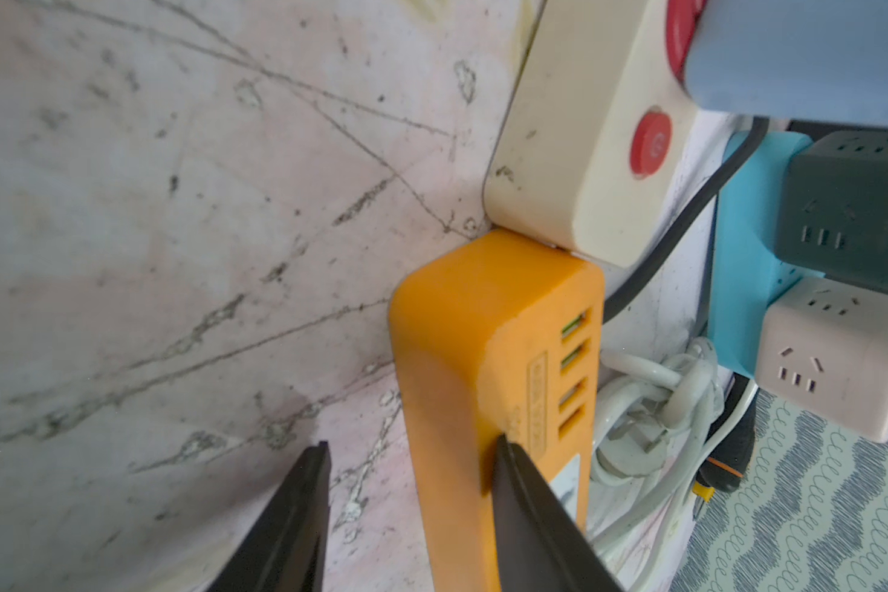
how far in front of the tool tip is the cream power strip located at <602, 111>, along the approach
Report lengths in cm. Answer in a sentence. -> Looking down the gripper's axis, the fingertips are behind the cream power strip located at <602, 111> by 3.3 centimeters.
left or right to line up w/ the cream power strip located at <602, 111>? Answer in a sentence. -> In this image, the cream power strip located at <602, 111> sits on the gripper's right.
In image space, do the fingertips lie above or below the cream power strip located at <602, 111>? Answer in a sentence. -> The fingertips appear below the cream power strip located at <602, 111> in the photo.
